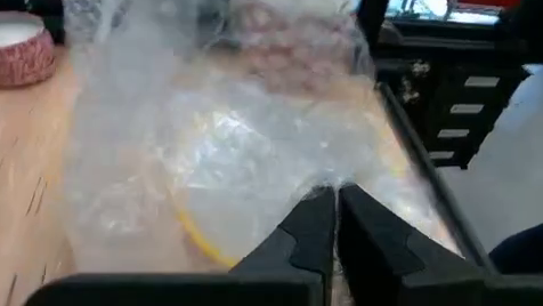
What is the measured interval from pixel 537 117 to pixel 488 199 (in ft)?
2.454

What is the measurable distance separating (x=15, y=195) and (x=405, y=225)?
0.884 ft

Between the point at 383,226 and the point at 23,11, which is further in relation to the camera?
the point at 23,11

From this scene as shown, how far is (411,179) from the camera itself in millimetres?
291

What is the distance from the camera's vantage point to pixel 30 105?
0.325 m

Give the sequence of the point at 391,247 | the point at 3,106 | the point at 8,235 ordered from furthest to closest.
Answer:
1. the point at 3,106
2. the point at 8,235
3. the point at 391,247

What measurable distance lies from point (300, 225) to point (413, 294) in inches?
1.17

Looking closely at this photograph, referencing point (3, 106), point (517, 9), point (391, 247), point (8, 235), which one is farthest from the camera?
point (517, 9)

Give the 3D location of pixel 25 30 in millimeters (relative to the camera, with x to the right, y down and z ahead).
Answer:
(-227, -114, 356)

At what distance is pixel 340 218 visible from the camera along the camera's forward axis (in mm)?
89

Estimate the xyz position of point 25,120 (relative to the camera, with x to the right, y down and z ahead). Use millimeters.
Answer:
(-197, -27, 313)

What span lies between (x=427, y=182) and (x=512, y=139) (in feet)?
5.191

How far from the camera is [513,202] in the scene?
1.286 metres

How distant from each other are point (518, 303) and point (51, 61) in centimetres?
40.4

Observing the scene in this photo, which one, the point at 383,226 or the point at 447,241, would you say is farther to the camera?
the point at 447,241

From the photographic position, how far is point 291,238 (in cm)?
7.1

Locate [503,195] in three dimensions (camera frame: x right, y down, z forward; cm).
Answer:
(86.6, 16.1, 131.0)

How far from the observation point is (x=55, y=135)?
0.304 m

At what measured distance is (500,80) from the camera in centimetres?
45.0

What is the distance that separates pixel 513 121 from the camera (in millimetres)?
1659

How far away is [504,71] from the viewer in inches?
17.49

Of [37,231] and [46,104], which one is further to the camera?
[46,104]

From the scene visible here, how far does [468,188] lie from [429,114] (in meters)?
1.017
